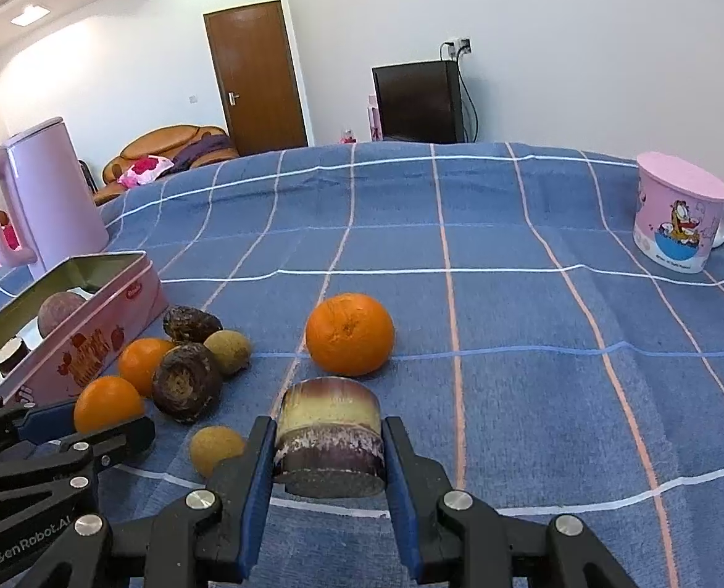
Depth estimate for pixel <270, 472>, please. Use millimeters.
91 millimeters
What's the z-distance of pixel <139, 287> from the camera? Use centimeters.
25.2 centimeters
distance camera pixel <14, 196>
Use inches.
12.7 inches
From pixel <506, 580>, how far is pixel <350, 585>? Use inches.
3.2 inches
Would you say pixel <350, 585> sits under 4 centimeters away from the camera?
nope
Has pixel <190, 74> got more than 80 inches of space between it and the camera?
yep
